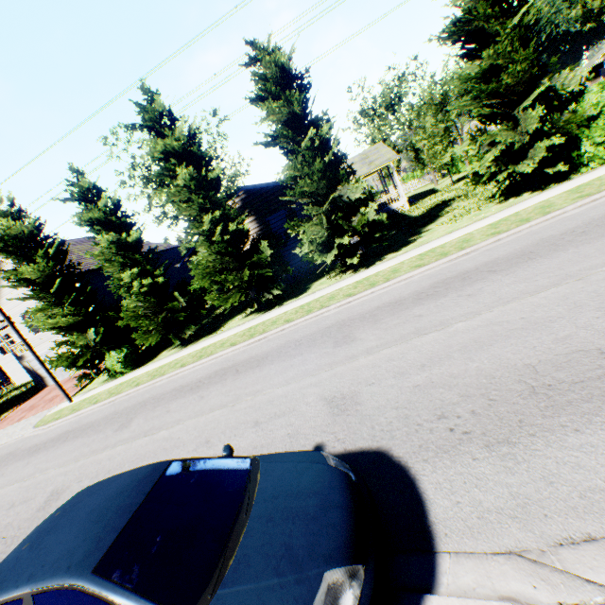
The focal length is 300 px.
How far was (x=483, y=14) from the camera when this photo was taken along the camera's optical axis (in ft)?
36.7

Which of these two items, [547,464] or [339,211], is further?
[339,211]

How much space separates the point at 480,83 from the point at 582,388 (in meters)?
13.7

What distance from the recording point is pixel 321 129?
1369 centimetres

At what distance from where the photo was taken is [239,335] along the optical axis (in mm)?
13758

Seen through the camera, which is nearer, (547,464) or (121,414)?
(547,464)

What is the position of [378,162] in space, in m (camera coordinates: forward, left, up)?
(26.47, -6.66, 12.28)

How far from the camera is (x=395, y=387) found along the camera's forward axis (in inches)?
214

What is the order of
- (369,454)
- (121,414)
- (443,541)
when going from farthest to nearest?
(121,414) > (369,454) > (443,541)

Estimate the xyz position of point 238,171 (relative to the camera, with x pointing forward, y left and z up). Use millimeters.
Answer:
(72000, 15188, 31163)

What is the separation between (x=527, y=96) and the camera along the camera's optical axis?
12.3 m

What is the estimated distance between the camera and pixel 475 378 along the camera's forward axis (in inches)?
186

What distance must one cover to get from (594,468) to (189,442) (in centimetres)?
706

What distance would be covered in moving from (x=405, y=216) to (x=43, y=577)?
25.5 meters

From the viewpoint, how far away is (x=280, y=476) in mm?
3262

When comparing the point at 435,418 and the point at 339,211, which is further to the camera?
the point at 339,211

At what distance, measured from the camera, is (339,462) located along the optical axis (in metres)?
3.57

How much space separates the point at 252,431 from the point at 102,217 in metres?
14.7

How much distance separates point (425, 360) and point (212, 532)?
14.6 feet

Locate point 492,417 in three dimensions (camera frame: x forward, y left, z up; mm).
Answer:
(3953, -2489, -1501)

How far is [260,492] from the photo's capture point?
3.13m

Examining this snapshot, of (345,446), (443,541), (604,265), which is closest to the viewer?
(443,541)

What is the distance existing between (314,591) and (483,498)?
6.63ft
